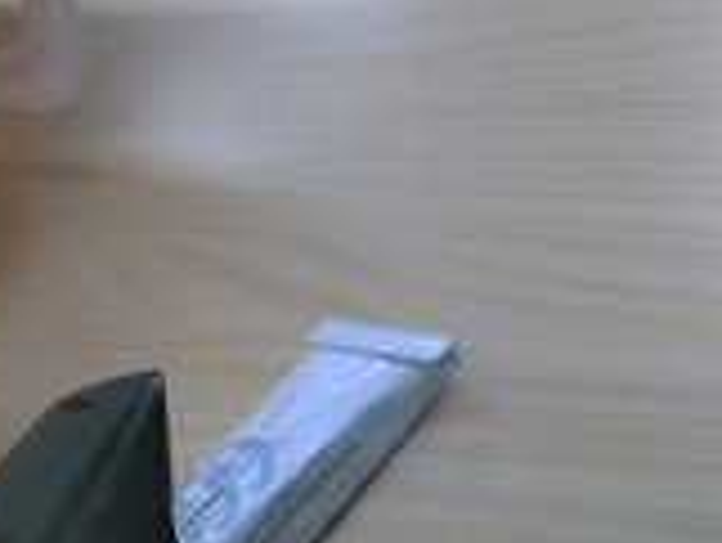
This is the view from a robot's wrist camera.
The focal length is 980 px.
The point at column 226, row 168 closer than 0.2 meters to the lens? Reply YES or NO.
NO

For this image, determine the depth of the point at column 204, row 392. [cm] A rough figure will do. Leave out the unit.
22

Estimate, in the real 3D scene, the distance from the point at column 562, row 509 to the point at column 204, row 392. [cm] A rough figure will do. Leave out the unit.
8

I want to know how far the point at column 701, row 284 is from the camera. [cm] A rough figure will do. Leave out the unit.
21

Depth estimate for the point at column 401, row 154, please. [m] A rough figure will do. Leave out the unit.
0.26

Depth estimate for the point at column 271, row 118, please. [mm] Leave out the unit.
290

